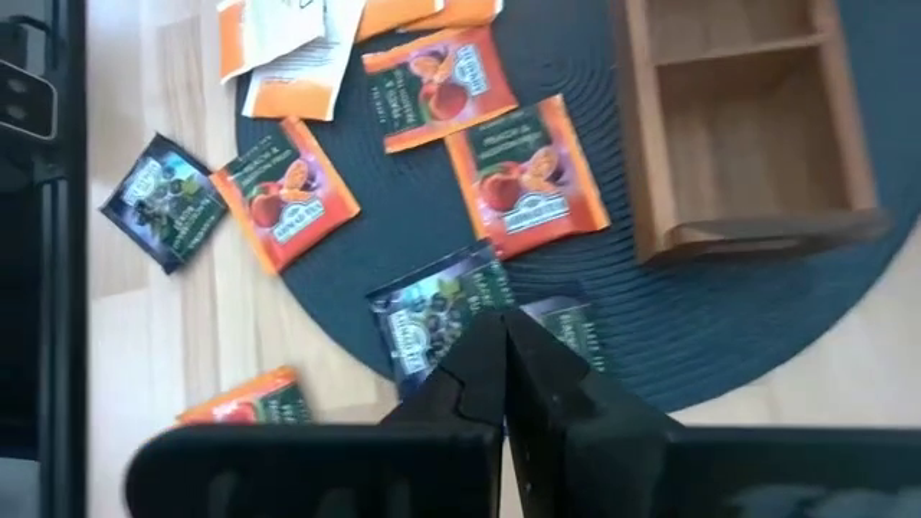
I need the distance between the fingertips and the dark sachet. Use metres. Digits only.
0.14

